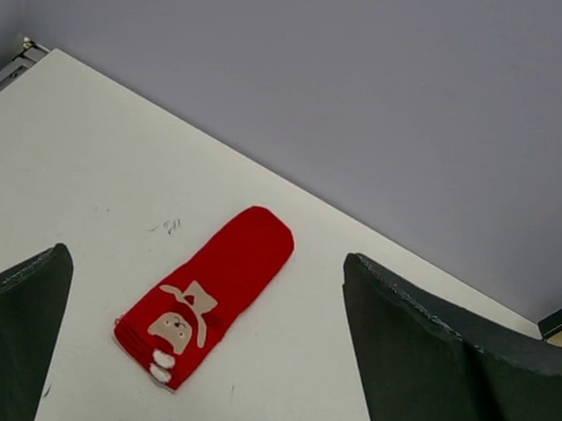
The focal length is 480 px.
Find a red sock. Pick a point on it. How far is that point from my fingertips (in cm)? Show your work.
Where the fingertips would meet: pixel (205, 261), depth ≈ 14.9 cm
Red sock: pixel (184, 316), depth ≈ 46.5 cm
Ahead = object depth − fingertip depth = 46.5 − 14.9 = 31.6 cm
Right of the fingertips ≈ -3.3 cm
Down from the fingertips ≈ 9.1 cm
Straight-line distance = √(ahead² + right² + down²) = √(31.6² + (-3.3)² + 9.1²) = 33.0 cm
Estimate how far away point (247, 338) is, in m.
0.490
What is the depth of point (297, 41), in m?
0.539
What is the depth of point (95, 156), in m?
0.551
